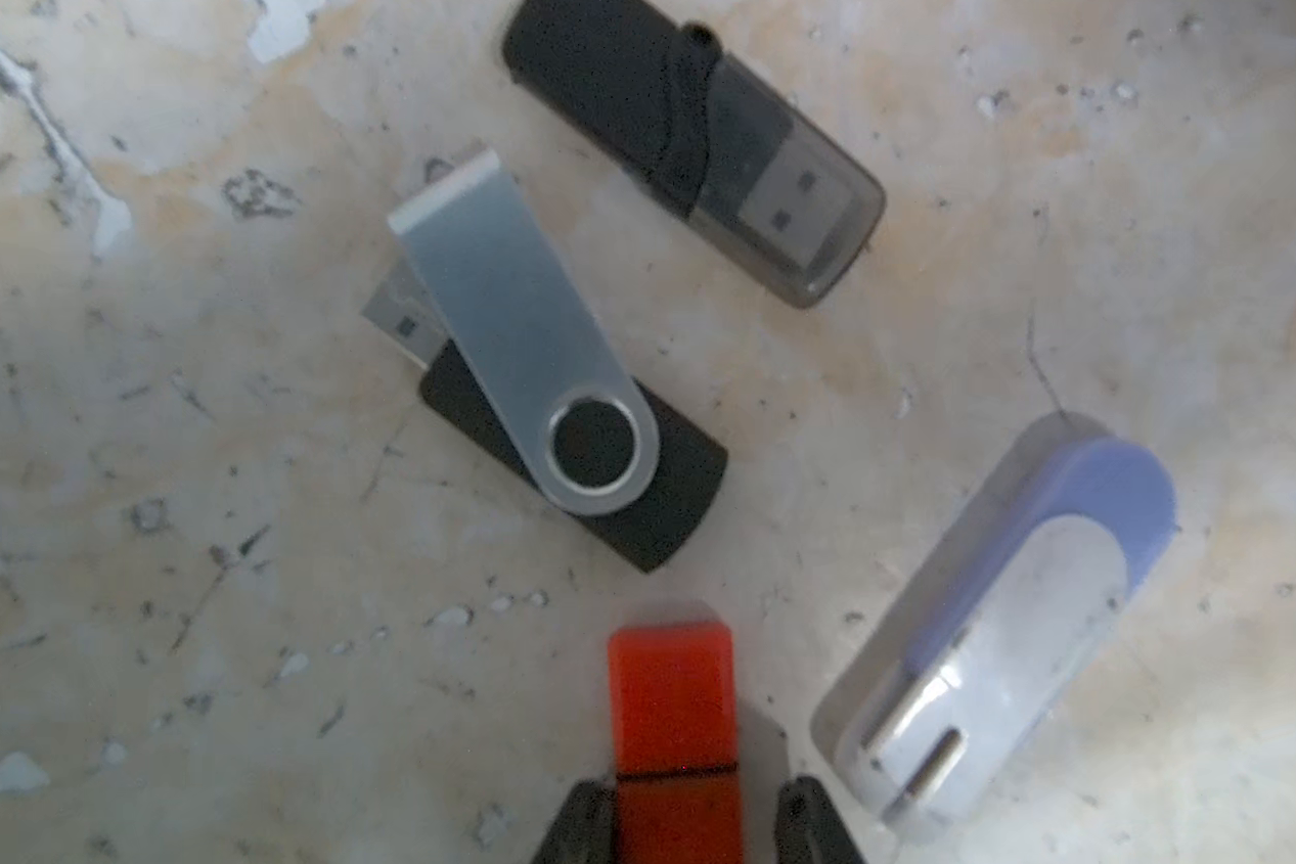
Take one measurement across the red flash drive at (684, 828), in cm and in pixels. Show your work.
Actual span ≈ 1.5 cm
Edge pixels: (618, 832), (740, 826)
Span in pixels = √((740 - 618)² + (832 - 826)²) = 122 px
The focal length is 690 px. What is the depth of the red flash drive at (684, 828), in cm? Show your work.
Depth = focal length · actual span / span in pixels = 690 · 1.5 / 122 = 8.5 cm
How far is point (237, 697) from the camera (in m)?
0.091
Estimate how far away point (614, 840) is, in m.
0.087
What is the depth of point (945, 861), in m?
0.096
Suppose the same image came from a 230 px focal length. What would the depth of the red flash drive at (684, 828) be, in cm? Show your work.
Depth = focal length · actual span / span in pixels = 230 · 1.5 / 122 = 2.8 cm
